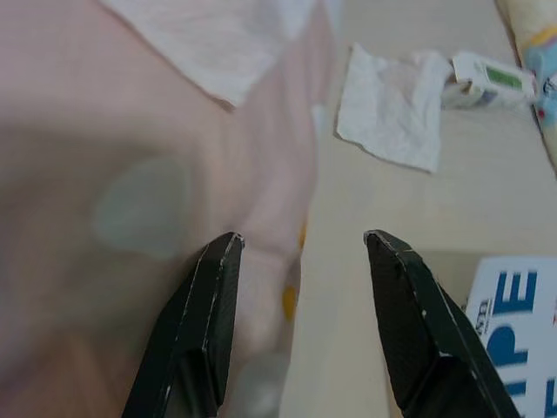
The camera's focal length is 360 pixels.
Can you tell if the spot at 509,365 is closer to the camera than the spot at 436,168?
yes

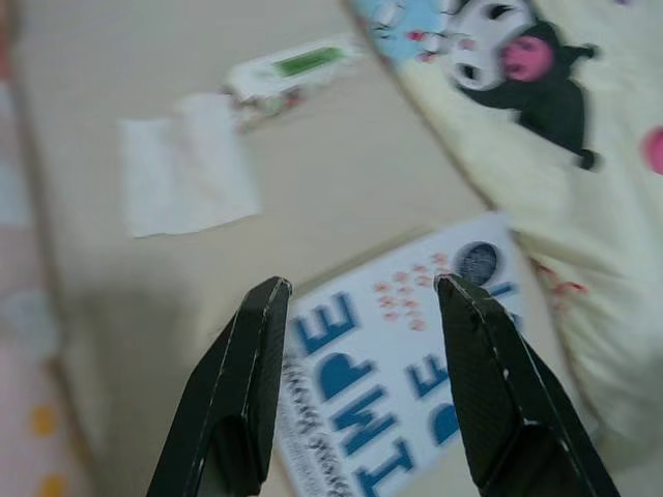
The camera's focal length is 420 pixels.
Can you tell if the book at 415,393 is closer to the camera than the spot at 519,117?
yes

